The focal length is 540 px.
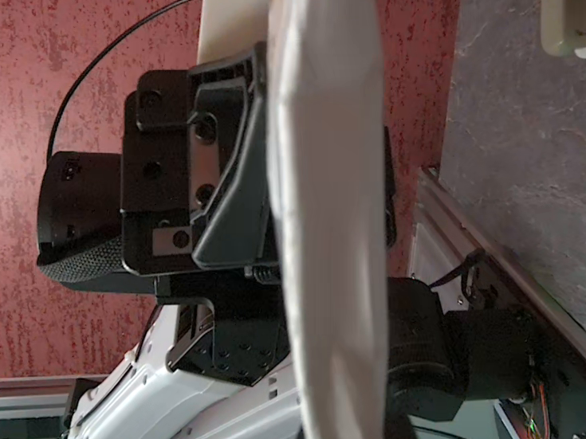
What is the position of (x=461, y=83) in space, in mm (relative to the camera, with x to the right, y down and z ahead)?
(188, -142, 564)

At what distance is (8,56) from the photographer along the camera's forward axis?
62.1 centimetres

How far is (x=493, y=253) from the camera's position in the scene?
49.6cm

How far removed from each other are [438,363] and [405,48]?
0.401 meters

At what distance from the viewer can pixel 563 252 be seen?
387mm

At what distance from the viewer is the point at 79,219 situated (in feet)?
0.881

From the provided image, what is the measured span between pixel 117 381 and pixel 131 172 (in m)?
0.242

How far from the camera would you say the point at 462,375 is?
0.398 metres

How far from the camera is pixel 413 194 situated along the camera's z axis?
72.3cm

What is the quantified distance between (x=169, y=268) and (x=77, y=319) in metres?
0.597

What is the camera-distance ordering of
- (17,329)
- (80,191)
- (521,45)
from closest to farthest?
(80,191) < (521,45) < (17,329)

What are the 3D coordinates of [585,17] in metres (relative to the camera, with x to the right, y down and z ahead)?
(0.190, -0.122, 0.315)

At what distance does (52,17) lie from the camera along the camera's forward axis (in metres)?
0.608

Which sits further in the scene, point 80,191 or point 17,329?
point 17,329

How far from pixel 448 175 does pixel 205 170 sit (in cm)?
47.5

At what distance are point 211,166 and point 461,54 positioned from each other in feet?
1.512

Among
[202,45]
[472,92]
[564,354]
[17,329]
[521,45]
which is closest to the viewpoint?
[202,45]

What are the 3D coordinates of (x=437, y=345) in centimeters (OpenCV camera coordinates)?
(10.5, 8.1, 38.9)

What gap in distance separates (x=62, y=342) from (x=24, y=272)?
0.101 metres

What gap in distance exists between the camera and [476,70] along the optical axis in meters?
0.529

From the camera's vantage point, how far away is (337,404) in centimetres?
7.5

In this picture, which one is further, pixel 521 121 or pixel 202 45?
pixel 521 121

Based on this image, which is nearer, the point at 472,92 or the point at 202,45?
the point at 202,45
